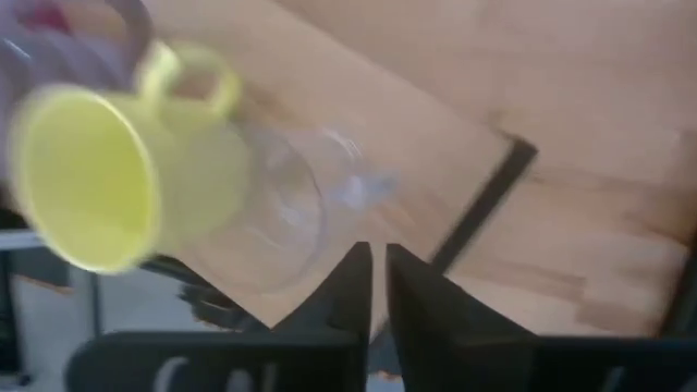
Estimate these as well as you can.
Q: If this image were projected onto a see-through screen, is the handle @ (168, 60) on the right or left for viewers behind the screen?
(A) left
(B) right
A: (B)
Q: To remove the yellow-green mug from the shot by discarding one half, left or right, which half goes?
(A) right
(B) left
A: (B)
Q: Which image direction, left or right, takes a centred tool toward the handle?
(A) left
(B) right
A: (A)
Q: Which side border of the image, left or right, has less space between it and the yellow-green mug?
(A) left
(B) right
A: (A)
